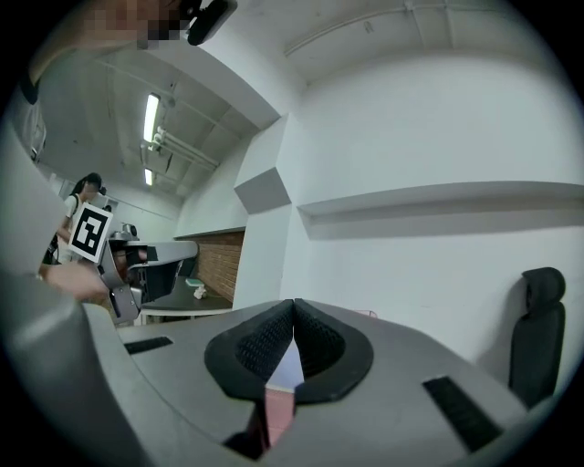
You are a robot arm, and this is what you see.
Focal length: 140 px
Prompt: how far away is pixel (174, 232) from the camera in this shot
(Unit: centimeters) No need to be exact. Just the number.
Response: 426

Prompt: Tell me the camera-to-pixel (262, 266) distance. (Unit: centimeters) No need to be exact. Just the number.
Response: 73

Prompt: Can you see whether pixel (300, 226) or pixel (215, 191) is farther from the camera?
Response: pixel (215, 191)

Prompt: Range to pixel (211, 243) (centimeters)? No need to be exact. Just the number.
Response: 181

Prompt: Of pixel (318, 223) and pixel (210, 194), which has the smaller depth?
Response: pixel (318, 223)

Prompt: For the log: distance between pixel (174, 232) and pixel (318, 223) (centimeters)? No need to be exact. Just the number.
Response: 576

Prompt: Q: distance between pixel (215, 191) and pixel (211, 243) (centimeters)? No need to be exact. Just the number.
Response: 77

